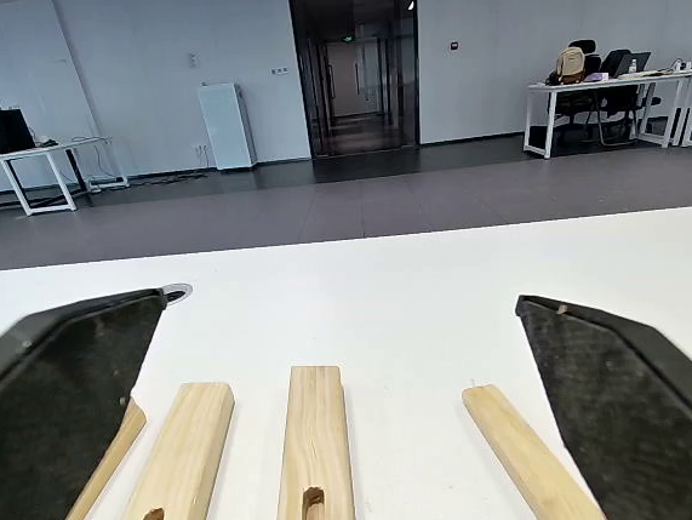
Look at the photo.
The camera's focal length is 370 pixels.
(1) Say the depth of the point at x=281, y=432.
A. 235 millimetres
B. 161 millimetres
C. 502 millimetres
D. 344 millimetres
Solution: A. 235 millimetres
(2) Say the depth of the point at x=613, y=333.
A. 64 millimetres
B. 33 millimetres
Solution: A. 64 millimetres
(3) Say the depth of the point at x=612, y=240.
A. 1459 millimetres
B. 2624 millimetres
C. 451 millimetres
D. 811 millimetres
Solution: C. 451 millimetres
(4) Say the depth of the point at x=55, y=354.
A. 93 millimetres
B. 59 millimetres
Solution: B. 59 millimetres
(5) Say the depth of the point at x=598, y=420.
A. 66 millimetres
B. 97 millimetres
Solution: A. 66 millimetres
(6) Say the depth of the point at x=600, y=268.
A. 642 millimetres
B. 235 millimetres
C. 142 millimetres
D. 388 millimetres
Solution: D. 388 millimetres
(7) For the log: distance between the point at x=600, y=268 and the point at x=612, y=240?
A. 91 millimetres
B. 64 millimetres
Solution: A. 91 millimetres
